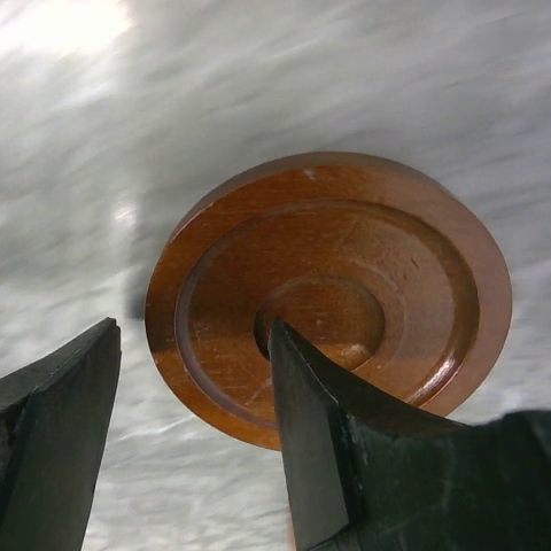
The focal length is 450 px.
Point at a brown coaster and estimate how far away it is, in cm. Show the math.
Position in the image: (344, 246)
Edge pixels: (147, 330), (503, 258)
Size in pixels = √((503 - 147)² + (330 - 258)²) = 363 px
Real size ≈ 10.7 cm
Depth = focal length × real size / size in pixels = 450 × 10.7 / 363 = 13.3 cm
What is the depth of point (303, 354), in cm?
10.9
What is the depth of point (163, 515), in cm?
21.8
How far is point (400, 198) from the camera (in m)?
0.119
